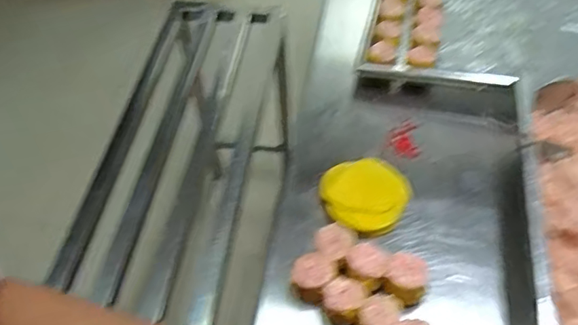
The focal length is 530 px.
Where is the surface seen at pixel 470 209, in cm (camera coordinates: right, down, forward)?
(19.2, 5.0, 56.2)

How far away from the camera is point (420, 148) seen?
617 millimetres

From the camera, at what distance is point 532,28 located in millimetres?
731

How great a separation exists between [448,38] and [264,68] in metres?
0.417

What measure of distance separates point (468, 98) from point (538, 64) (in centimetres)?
11.1

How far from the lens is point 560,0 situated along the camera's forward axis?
0.766 metres

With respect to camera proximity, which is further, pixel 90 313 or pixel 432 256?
pixel 432 256

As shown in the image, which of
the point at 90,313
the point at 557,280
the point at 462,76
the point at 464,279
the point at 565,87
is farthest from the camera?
the point at 462,76

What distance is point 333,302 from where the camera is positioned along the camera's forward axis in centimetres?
46.9

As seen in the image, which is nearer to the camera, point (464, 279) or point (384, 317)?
point (384, 317)

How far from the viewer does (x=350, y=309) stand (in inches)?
18.16

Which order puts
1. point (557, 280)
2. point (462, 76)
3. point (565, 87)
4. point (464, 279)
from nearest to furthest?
point (557, 280), point (464, 279), point (565, 87), point (462, 76)

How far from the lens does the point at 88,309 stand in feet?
1.230

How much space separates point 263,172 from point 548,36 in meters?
0.933

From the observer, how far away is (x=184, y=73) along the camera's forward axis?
107.5 centimetres

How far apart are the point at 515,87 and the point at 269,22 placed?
0.644 meters

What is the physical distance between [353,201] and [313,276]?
0.102m

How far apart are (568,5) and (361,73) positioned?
0.337 m

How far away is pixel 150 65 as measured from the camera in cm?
107.1

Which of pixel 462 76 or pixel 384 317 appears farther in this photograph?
pixel 462 76

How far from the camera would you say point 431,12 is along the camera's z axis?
0.737 metres

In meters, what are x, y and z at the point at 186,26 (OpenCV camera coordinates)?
(-0.223, -0.298, 1.158)

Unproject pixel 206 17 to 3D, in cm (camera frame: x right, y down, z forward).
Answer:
(-18.1, -32.1, 117.3)
